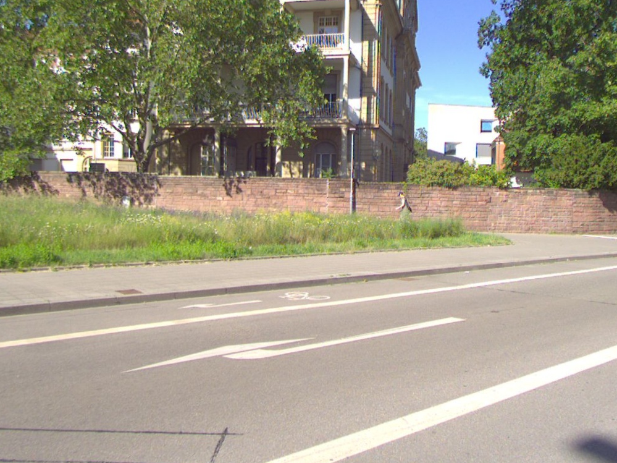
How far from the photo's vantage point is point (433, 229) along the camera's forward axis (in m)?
21.8

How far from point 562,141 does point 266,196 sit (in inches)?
648

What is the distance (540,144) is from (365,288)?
1034 inches

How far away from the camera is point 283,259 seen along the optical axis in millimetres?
14359

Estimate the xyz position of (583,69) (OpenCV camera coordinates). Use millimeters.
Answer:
(14689, -8299, 32851)

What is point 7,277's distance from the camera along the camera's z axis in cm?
1031

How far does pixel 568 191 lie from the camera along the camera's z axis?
1260 inches

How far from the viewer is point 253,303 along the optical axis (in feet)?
31.1

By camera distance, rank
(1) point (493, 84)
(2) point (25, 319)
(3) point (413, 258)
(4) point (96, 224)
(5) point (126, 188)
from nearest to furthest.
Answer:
(2) point (25, 319)
(4) point (96, 224)
(3) point (413, 258)
(5) point (126, 188)
(1) point (493, 84)

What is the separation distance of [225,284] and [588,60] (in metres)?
28.7

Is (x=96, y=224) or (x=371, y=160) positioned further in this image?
(x=371, y=160)

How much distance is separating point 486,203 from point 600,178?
21.9ft

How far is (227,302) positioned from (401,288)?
11.9 feet

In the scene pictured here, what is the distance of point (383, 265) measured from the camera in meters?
14.3

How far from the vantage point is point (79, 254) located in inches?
482

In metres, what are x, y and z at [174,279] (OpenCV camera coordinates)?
(-2.41, 0.82, 10.94)

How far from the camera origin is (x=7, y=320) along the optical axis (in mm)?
7818

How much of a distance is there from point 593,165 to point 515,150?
23.4 meters

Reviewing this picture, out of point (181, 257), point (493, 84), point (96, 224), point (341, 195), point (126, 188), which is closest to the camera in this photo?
point (181, 257)

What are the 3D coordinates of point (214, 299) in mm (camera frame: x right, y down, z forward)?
(-1510, 1039, 9791)

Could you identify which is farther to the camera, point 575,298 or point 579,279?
point 579,279

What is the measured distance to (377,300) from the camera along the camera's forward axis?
1005cm

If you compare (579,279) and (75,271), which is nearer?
(75,271)
